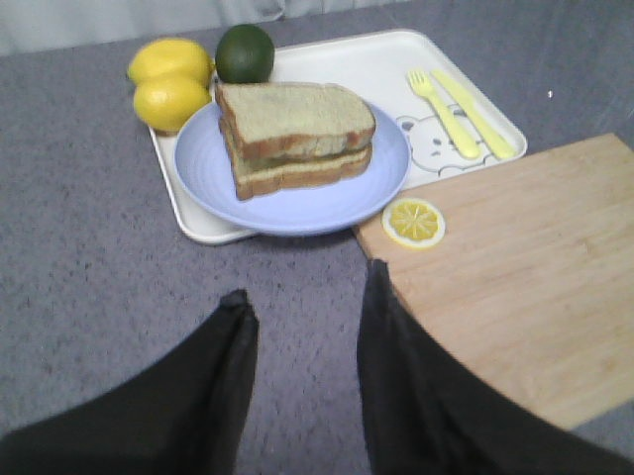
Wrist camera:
**Question:** Would you mind estimating how wide the sandwich is, in mm? Number only.
**Answer:** 146

**Question:** Which of these two is further from the camera: the sandwich, the lime near (245, 51)?
**Answer:** lime

**Question:** What is the Euclidean distance between the lime near (245, 51) and the plate near (300, 212), in mm? Number only.
**Answer:** 204

